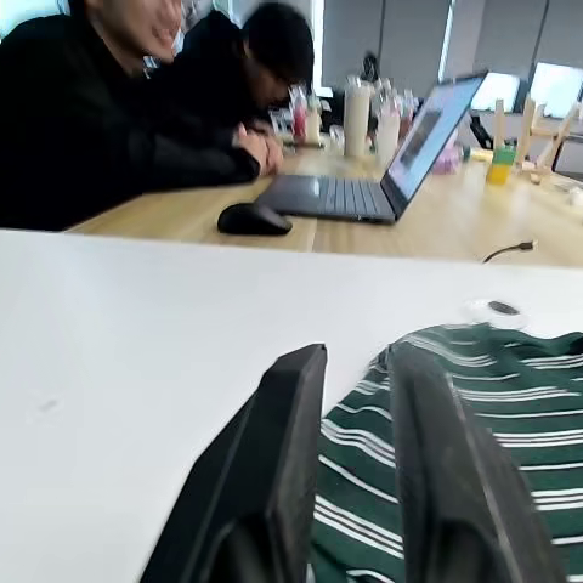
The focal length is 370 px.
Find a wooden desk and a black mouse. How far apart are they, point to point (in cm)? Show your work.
Wooden desk: at (579, 232), depth ≈ 60.0 cm
Black mouse: at (250, 220), depth ≈ 45.9 cm
Difference across the image ≈ 50.0 cm
Depth difference = 60.0 - 45.9 = 14.1 cm
Total distance = √(difference across the image² + depth difference²) = √(50.0² + 14.1²) = 52.0 cm
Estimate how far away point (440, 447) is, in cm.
6.1
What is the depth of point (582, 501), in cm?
17.6
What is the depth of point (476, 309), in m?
0.330
